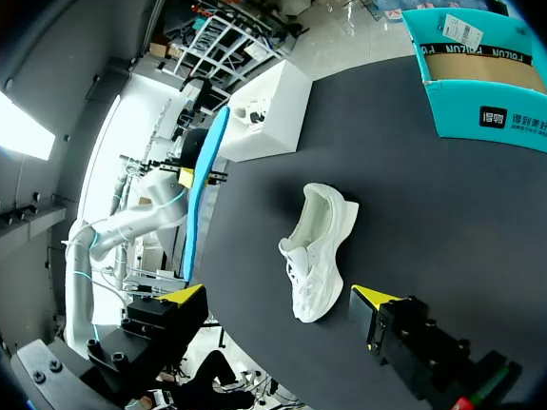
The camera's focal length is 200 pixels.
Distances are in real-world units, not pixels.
<question>Point column 343, row 162 from point column 156, row 321, distance?</question>
<answer>My estimate is 47.8 cm.</answer>
<question>Which is more close to camera, point column 134, row 105 or point column 156, row 321?</question>
<answer>Looks like point column 156, row 321.</answer>
<question>Estimate depth: point column 119, row 146.</question>
<answer>The camera is 339.8 cm from point column 119, row 146.</answer>
<question>Camera-wise, point column 389, row 286 or point column 138, row 87, which is closer?</question>
<answer>Point column 389, row 286, by the look of it.</answer>
<question>Which has the larger distance to the camera, point column 426, row 292 or point column 343, row 162?</question>
<answer>point column 343, row 162</answer>
